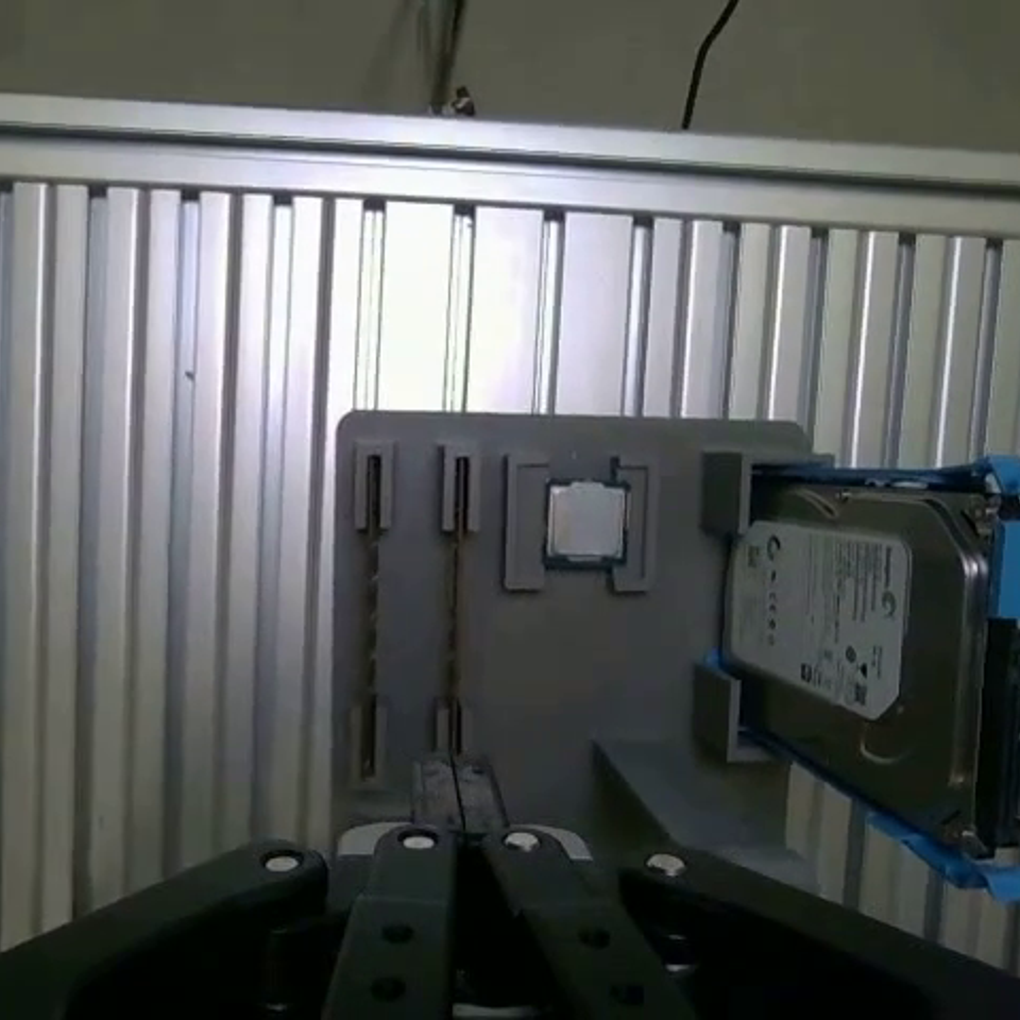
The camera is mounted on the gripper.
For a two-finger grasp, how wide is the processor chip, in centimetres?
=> approx. 3.4 cm
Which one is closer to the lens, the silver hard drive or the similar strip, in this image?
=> the silver hard drive
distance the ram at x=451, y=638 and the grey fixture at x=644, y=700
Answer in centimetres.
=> approx. 9.1 cm
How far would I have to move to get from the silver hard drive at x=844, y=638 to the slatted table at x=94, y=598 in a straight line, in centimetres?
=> approx. 29.6 cm
